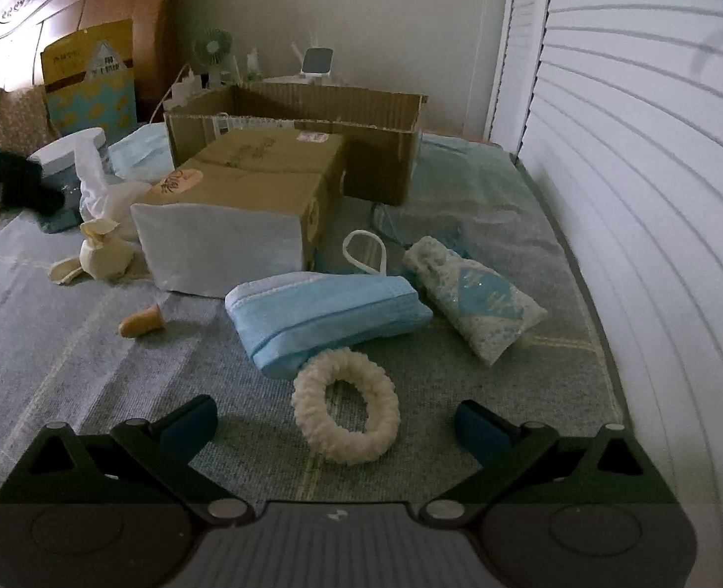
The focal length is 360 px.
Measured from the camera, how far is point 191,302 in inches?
7.61

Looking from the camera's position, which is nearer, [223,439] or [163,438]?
[163,438]

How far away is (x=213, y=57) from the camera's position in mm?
686

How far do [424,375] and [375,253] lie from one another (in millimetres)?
97

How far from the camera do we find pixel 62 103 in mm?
578

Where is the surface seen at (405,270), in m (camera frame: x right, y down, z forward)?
(0.025, -0.013, 0.206)

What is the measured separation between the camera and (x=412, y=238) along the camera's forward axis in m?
0.246

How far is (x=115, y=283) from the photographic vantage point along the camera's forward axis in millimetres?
203

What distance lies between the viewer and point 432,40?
30.98 inches

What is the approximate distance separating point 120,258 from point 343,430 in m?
0.184

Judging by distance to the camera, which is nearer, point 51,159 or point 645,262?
point 645,262

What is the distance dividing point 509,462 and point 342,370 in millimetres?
84

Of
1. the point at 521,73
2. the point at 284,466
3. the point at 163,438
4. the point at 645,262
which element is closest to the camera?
the point at 163,438

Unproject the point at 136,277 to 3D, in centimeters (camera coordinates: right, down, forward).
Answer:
(-14.6, -1.3, 20.8)

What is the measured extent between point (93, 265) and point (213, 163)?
0.104 metres

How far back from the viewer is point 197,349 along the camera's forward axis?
0.169 meters

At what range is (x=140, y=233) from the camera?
17.2cm

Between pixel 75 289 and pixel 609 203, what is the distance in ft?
1.272

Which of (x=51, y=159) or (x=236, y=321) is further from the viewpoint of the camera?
(x=51, y=159)

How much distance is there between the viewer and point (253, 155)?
0.673 ft

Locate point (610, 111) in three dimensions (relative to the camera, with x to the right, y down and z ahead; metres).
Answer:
(0.198, -0.146, 0.215)

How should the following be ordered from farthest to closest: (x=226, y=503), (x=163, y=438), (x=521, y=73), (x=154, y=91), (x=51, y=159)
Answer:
(x=154, y=91) > (x=521, y=73) > (x=51, y=159) > (x=163, y=438) > (x=226, y=503)

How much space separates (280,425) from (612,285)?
8.93 inches
